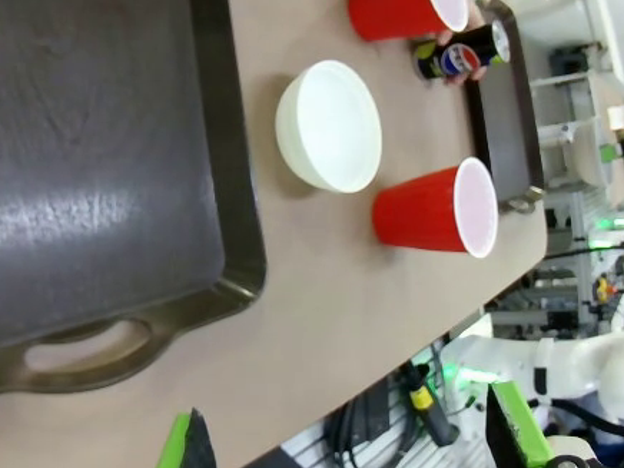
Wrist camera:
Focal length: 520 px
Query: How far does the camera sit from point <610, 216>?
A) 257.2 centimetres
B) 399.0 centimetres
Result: A
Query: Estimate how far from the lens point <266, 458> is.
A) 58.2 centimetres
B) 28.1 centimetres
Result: A
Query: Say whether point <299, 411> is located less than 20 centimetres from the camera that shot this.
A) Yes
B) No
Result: B
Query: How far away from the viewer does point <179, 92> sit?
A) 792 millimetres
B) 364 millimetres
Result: B
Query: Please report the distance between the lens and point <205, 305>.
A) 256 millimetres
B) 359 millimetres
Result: B
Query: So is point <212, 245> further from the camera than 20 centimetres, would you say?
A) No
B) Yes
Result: B
